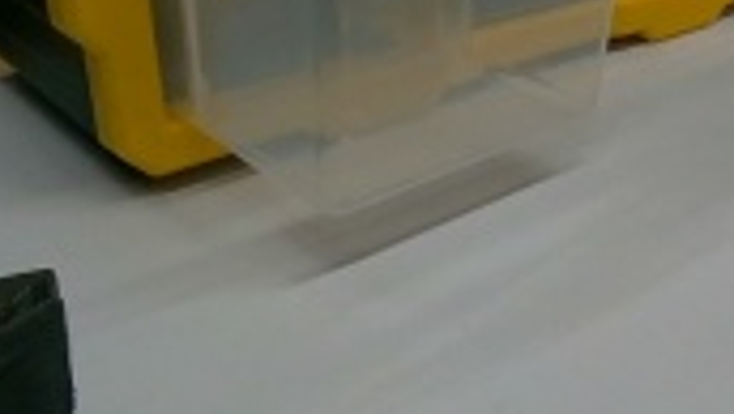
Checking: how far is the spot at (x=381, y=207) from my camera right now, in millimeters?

around 307 millimeters

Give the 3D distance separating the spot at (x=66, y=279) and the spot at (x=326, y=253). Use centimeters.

around 7.5 centimeters

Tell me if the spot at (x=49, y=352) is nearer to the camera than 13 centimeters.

yep

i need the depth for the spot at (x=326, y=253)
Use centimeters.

around 28.4 centimeters

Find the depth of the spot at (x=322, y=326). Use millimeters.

around 252 millimeters

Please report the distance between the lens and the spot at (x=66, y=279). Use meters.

around 0.273 meters

